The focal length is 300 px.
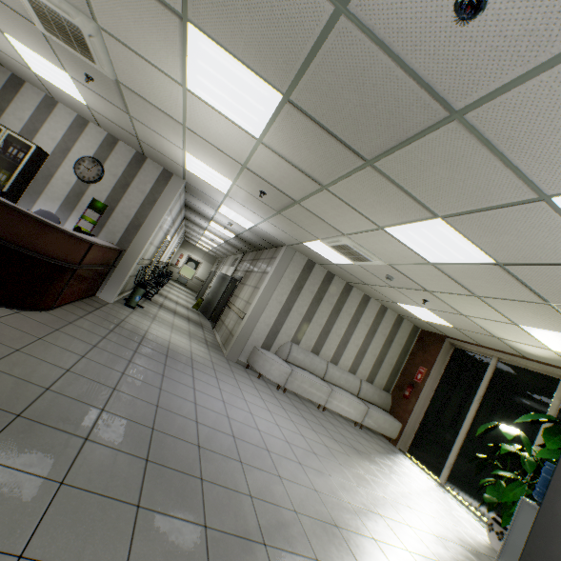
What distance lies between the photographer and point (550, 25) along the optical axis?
4.56 feet

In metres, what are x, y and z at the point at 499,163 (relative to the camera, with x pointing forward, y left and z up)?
(2.24, -1.60, 0.86)

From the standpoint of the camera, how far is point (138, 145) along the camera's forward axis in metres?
6.35

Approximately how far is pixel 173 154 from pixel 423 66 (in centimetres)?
501

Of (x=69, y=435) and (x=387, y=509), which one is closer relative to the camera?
(x=69, y=435)

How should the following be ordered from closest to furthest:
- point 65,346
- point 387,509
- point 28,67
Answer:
1. point 65,346
2. point 387,509
3. point 28,67

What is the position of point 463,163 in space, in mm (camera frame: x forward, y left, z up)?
(2413, -1438, 925)

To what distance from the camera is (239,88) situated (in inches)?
114

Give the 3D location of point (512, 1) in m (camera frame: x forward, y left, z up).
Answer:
(1.37, -1.05, 1.26)

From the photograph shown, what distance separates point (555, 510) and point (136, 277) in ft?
28.0

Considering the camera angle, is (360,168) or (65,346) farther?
(65,346)

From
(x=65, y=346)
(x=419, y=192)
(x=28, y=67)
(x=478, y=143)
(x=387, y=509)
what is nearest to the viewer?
(x=478, y=143)

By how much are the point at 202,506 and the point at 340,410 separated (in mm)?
6008

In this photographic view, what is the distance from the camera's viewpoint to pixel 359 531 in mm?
3212

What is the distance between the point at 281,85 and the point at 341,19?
2.81 feet

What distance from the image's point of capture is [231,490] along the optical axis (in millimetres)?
2725

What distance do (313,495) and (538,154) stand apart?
374 centimetres

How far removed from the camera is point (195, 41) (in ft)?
8.55

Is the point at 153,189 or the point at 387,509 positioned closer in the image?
the point at 387,509

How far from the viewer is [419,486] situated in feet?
19.5

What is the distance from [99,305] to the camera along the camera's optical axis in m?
6.17

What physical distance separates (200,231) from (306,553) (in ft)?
44.2

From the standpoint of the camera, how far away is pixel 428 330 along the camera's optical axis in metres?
9.23
